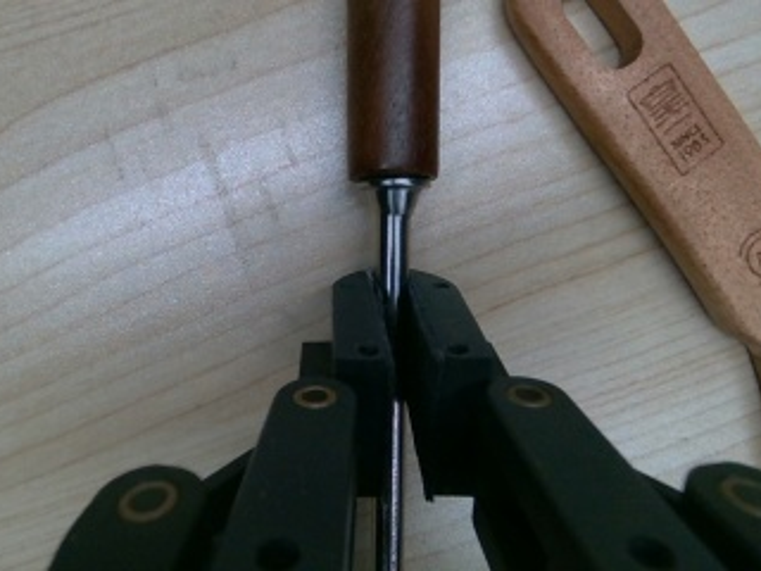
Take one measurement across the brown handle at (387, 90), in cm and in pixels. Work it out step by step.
Physical span ≈ 1.4 cm
Opposite edges: (348, 90), (438, 90)
Span in the image = 438 - 348 = 90 px
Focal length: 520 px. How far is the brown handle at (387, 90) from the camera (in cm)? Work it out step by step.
Depth = focal length · physical span / span in the image = 520 · 1.4 / 90 = 8.1 cm
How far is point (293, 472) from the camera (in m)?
0.06
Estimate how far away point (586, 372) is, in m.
0.11
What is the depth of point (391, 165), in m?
0.08
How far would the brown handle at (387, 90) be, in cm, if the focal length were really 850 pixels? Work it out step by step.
Depth = focal length · physical span / span in the image = 850 · 1.4 / 90 = 13.2 cm
